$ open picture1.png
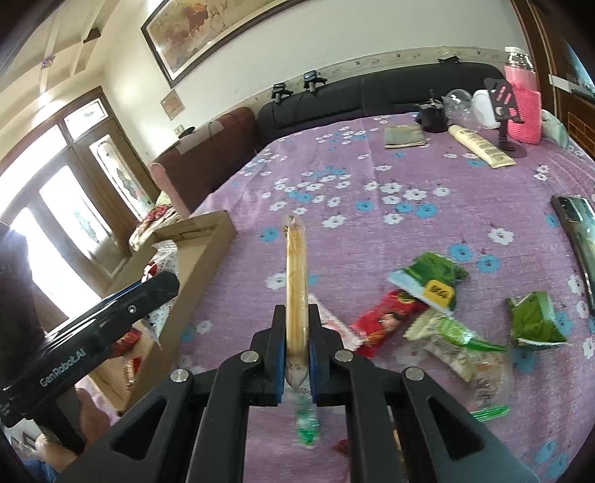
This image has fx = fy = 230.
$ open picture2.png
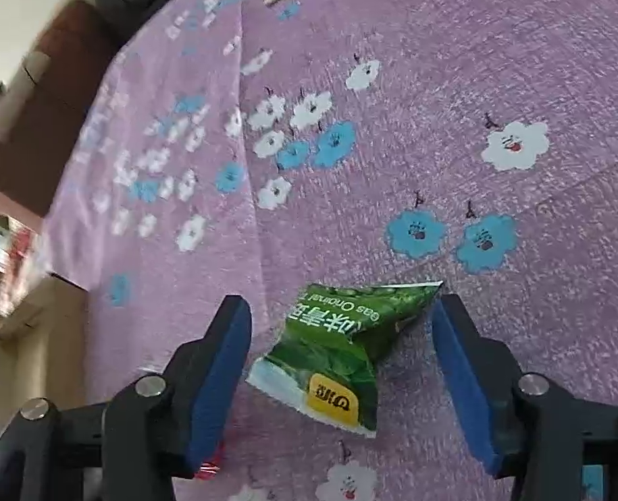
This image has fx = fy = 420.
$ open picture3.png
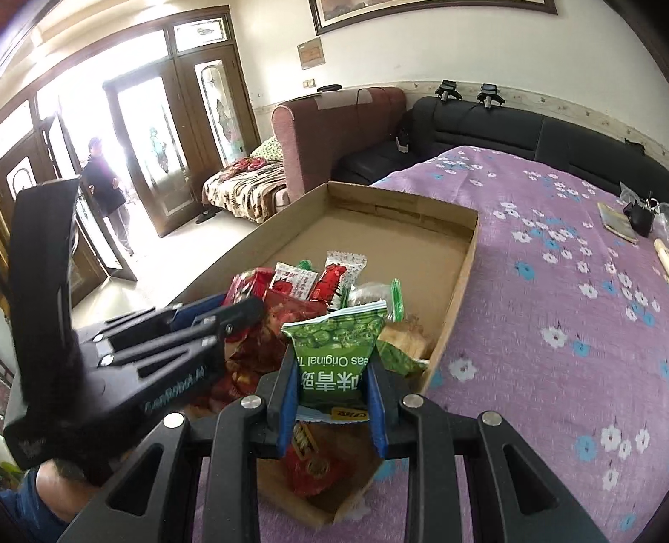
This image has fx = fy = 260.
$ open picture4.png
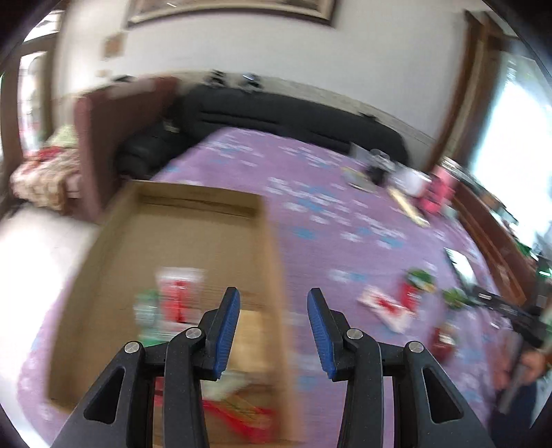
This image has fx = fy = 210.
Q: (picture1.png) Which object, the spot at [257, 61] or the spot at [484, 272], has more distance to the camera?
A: spot at [257, 61]
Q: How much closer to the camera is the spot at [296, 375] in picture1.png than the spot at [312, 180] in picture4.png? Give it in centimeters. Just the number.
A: 38
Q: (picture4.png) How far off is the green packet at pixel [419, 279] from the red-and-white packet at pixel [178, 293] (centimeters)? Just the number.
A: 32
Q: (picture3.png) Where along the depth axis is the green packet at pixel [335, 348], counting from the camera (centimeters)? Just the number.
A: 11
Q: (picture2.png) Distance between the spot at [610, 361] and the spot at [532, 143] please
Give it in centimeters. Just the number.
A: 8
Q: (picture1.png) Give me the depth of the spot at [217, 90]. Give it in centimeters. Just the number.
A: 161
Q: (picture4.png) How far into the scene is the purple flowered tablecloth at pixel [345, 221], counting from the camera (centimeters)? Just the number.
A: 38
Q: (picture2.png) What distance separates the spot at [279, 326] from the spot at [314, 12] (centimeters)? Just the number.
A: 22
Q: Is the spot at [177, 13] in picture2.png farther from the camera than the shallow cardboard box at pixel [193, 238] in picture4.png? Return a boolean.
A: true
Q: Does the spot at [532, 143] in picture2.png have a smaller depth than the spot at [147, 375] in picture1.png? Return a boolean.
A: true
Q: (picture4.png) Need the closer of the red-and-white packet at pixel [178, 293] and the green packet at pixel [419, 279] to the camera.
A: red-and-white packet
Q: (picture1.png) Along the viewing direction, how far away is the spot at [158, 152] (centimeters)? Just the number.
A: 247
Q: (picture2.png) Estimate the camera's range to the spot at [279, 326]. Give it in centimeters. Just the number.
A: 18
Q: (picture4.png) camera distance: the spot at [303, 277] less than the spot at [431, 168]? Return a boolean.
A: true
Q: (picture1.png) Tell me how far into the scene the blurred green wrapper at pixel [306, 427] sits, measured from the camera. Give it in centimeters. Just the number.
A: 12
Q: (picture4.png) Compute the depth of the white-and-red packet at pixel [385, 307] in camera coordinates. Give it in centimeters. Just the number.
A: 23
